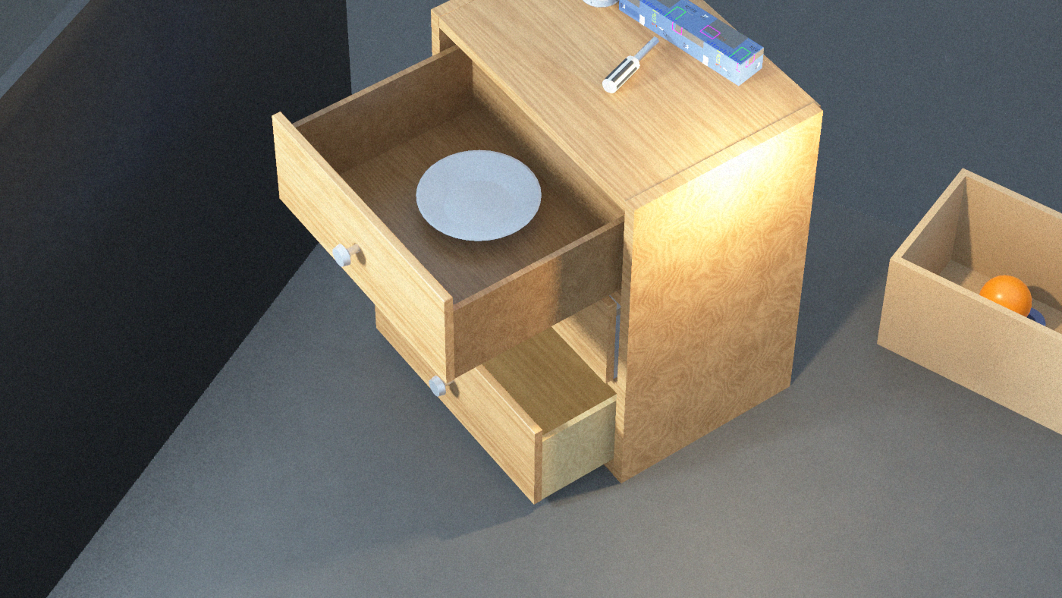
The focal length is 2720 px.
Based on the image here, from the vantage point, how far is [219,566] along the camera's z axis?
3421 mm

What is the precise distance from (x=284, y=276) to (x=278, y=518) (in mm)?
809

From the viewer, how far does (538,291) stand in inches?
124.53

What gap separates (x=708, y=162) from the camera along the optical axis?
3.18 m

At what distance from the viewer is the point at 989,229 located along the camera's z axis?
12.083ft

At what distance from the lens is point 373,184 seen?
3.38 metres

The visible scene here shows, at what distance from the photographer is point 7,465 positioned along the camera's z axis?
358.9 centimetres

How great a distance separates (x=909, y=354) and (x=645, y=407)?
42.8 centimetres

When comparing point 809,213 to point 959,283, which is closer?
point 809,213

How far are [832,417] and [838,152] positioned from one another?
1297mm

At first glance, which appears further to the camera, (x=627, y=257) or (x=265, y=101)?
(x=265, y=101)

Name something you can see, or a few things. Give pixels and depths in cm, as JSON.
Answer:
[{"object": "screwdriver", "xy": [626, 68], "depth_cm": 325.2}]

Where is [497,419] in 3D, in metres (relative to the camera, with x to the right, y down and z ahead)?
(-0.043, 0.152, 3.438)

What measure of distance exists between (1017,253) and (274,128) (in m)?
1.06

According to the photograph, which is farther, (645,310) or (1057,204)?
(1057,204)

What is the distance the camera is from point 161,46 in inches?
140.43

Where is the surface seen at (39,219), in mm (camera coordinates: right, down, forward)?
(-620, -100, 3430)

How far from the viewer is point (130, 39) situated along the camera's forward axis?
3481 mm
